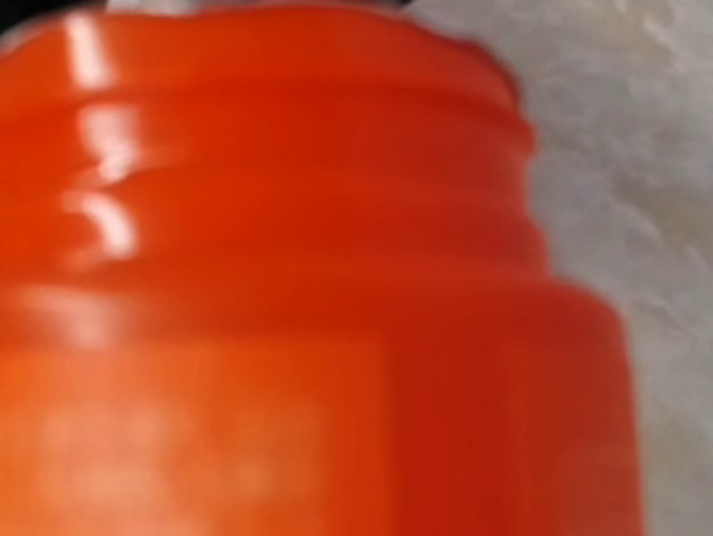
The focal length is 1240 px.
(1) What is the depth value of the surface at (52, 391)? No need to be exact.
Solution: Roughly 6 cm.
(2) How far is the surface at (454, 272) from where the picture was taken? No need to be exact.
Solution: Roughly 7 cm.
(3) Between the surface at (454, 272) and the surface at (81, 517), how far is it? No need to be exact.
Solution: Roughly 2 cm.
